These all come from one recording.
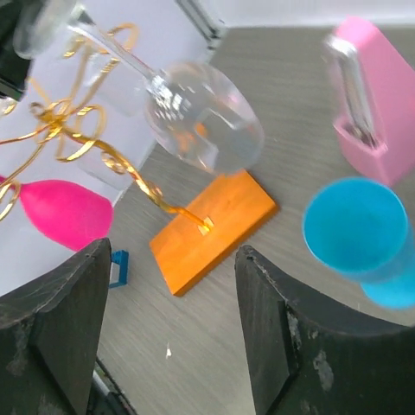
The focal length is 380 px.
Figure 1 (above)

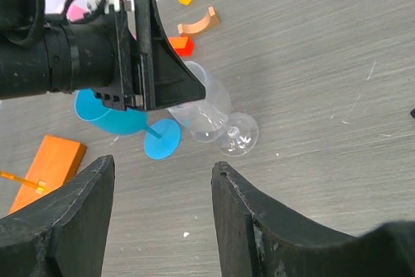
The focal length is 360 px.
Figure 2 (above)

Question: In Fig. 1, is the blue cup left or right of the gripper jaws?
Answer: right

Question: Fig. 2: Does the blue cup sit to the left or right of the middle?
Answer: left

